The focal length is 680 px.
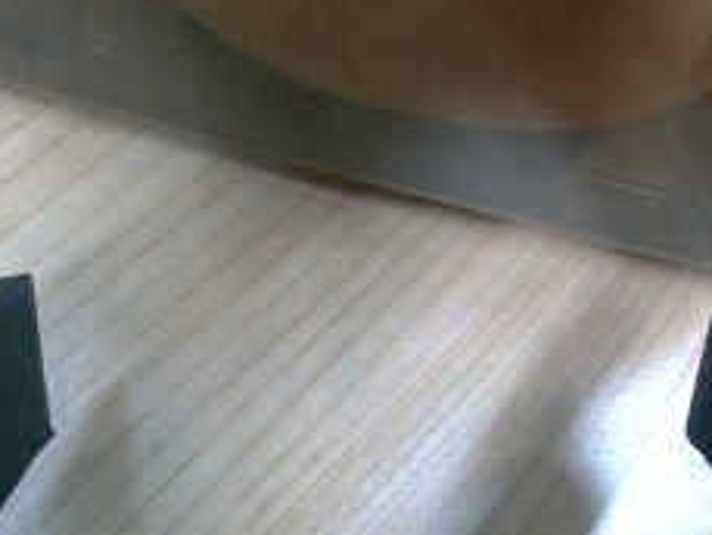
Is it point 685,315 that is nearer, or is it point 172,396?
point 172,396

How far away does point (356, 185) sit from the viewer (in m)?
0.128

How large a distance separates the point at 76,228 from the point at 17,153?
2.0 cm

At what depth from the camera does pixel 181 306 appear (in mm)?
113

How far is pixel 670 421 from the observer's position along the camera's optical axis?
0.118 metres

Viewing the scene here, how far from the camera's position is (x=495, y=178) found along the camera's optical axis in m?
0.123

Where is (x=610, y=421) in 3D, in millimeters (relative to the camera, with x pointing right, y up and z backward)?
(43, -26, -116)

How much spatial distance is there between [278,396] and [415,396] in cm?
2.3

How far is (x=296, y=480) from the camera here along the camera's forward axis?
0.104m

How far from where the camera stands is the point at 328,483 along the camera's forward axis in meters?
0.105

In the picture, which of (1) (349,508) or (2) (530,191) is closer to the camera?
(1) (349,508)

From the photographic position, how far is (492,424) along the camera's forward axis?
113 mm

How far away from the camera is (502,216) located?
127 mm

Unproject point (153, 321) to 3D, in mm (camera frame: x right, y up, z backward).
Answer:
(-34, -9, -111)

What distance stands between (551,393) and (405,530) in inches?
1.35

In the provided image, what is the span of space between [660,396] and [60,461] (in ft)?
0.328

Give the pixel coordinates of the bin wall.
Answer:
(110, 48)
